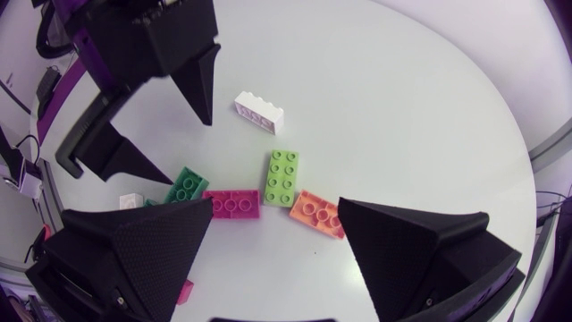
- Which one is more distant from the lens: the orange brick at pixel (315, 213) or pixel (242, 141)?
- pixel (242, 141)
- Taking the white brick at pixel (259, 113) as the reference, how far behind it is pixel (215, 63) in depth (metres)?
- 0.082 metres
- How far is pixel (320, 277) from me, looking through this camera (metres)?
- 0.190 metres
